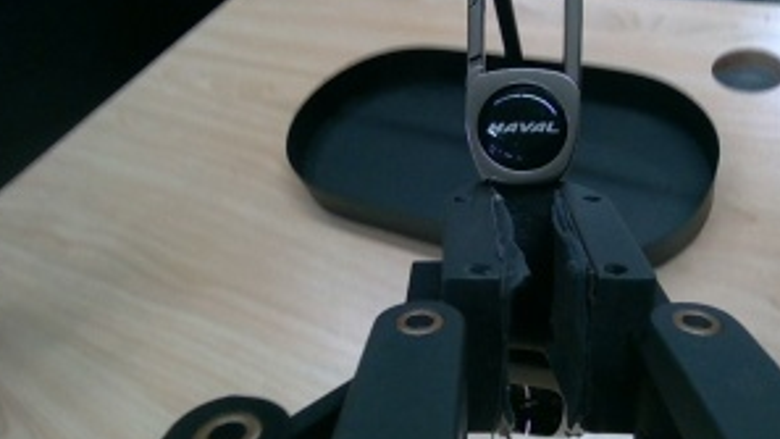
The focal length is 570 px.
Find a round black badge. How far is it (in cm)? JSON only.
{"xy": [523, 124], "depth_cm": 11.1}
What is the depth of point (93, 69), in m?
0.85
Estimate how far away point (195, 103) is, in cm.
52.0
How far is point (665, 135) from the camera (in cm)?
37.9
